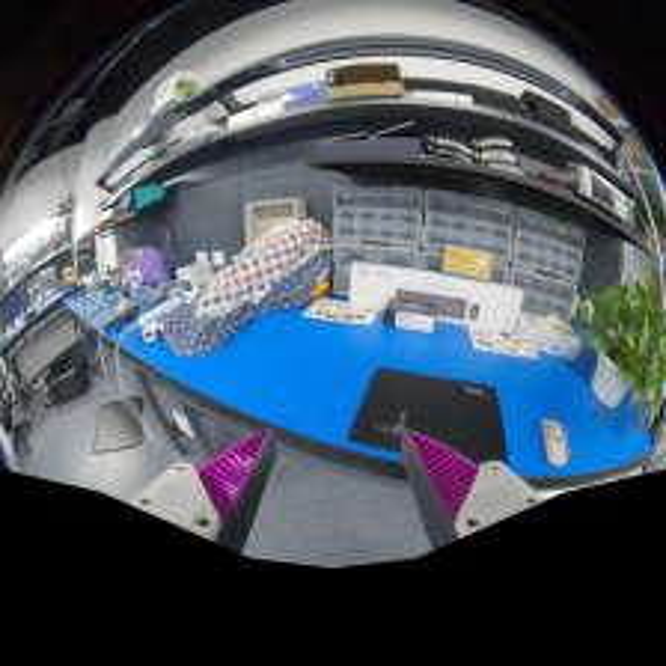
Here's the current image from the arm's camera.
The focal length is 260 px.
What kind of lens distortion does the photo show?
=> Fisheye distortion, with curved straight lines
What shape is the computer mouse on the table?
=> A rounded, elongated oval
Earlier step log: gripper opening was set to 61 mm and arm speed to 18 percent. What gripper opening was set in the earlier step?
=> 61 mm
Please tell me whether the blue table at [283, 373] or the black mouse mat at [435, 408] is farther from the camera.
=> blue table
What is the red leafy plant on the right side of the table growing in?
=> The plant is green; it's in a white pot.
